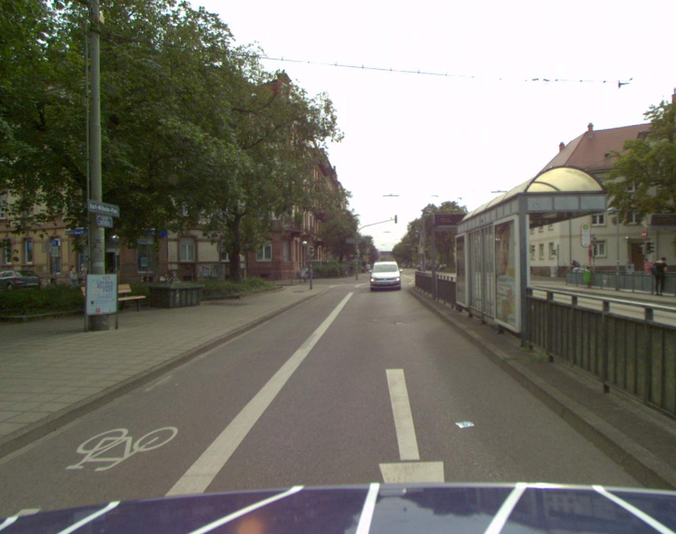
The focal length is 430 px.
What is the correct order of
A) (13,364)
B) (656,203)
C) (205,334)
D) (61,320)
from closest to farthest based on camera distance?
(13,364) → (205,334) → (61,320) → (656,203)

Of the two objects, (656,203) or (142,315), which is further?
(656,203)

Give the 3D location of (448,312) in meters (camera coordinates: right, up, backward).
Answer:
(3.40, -1.36, -12.84)

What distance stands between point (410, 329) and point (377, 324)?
1.43m

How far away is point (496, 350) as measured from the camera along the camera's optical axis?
7.11 meters

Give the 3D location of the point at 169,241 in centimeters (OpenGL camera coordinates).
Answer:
(-1310, 197, -3563)

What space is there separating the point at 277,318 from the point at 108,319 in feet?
17.4

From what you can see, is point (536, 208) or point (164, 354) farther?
point (164, 354)

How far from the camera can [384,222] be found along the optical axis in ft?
146

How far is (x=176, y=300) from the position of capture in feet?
49.6

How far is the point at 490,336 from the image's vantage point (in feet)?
27.5

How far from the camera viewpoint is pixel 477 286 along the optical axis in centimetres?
948

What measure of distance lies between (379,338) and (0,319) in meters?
9.79

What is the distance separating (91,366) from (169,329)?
382cm

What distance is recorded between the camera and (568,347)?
4.93 metres

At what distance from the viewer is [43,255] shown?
3622 cm

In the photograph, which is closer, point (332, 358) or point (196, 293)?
point (332, 358)

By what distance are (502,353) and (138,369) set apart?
19.3 ft

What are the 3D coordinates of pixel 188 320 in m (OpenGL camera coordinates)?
(-4.27, -1.55, -13.09)

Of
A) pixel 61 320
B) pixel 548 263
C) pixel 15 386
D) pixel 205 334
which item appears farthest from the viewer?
pixel 548 263

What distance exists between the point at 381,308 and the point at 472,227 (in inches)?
269

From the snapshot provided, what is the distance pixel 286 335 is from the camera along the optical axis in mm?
10805

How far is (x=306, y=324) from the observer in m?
12.7
